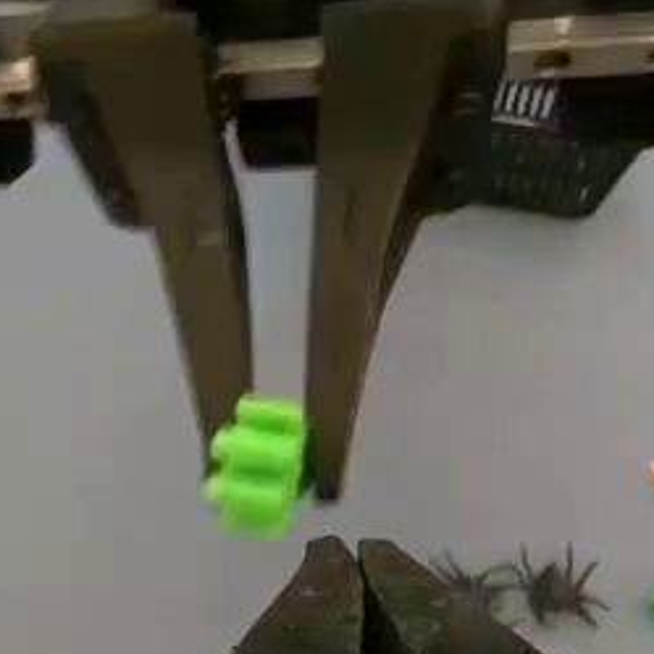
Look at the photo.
* **the trinket at <258, 466> tip-to-tip length:** 0.9 inches
* **the trinket at <258, 466> span across:** 0.6 inches
* **measured depth of the trinket at <258, 466>:** 5.2 inches
